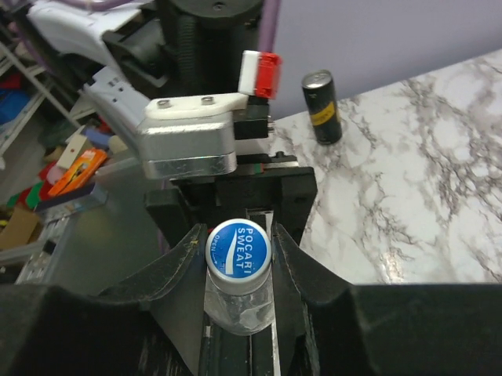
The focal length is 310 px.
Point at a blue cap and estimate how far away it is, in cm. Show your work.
Pixel: (238, 247)
Edges: (238, 218), (238, 292)
Apparent span = 292 - 218 = 74 px
Actual span ≈ 3.1 cm
Distance = focal length × actual span / apparent span = 310 × 3.1 / 74 = 13.0 cm
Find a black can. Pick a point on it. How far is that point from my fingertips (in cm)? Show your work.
Where the fingertips would meet: at (240, 230), depth ≈ 14.9 cm
Black can: at (318, 85), depth ≈ 52.8 cm
Ahead = object depth - fingertip depth = 52.8 - 14.9 = 37.9 cm
Right of the fingertips ≈ 11.8 cm
Down from the fingertips ≈ -19.8 cm
Distance = √(ahead² + right² + down²) = √(37.9² + 11.8² + (-19.8)²) = 44.4 cm
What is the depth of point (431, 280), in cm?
41.0
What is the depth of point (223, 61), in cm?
18.7
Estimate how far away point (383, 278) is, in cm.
43.5
